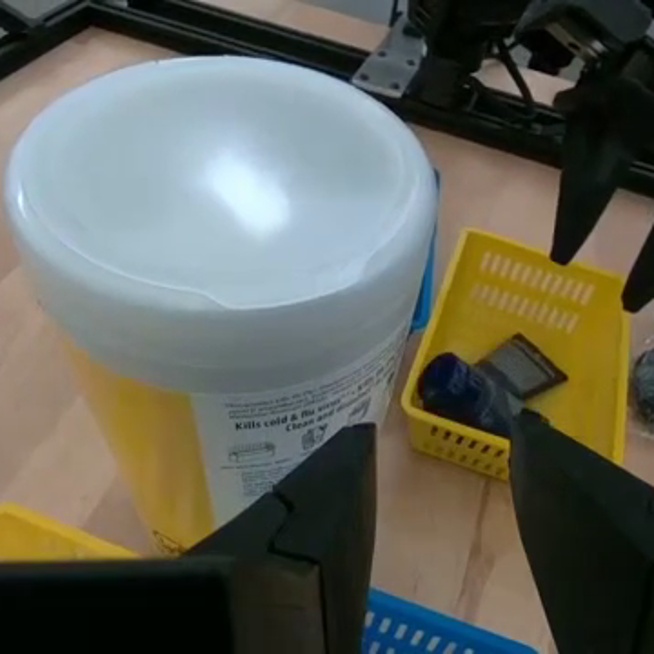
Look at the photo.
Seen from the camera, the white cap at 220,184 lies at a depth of 140 mm.
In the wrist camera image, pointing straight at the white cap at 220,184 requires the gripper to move up.
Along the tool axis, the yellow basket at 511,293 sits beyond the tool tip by 287 mm.
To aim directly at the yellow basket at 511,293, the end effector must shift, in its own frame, down.
